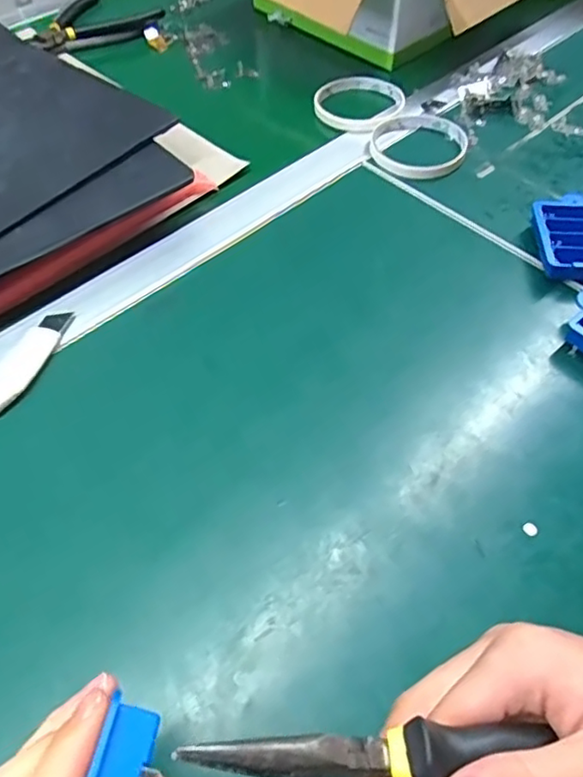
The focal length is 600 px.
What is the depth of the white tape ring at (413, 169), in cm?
52.2
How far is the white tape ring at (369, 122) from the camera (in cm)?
56.0
